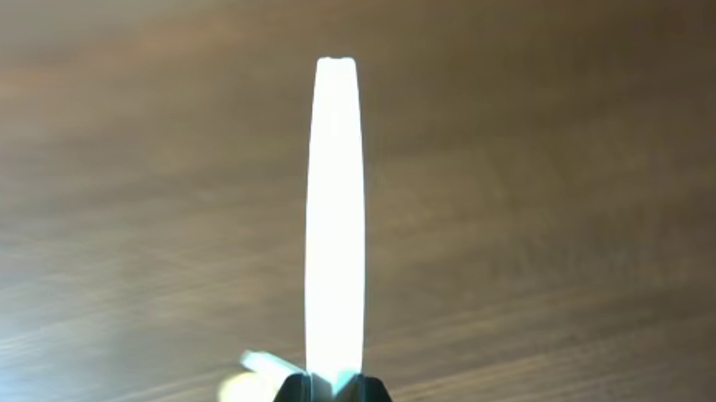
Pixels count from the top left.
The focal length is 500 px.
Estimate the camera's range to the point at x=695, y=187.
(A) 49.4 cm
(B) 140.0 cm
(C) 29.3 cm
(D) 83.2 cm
(C) 29.3 cm
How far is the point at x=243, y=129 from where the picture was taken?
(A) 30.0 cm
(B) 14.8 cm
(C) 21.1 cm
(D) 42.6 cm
(A) 30.0 cm
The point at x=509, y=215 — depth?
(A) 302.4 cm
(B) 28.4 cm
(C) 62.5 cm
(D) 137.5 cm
(B) 28.4 cm
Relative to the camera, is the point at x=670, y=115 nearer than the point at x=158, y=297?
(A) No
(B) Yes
(A) No
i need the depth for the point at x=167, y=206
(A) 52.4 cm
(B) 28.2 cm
(B) 28.2 cm
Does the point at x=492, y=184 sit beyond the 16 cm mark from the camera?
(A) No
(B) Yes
(B) Yes
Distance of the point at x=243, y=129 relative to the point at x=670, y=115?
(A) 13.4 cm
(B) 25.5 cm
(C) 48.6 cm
(B) 25.5 cm
